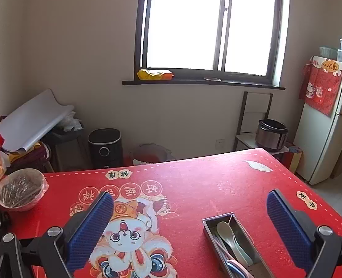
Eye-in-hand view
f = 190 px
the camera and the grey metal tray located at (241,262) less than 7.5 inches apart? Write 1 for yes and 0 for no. 0
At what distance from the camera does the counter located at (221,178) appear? 27.1 inches
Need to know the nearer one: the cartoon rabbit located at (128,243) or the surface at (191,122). The cartoon rabbit located at (128,243)
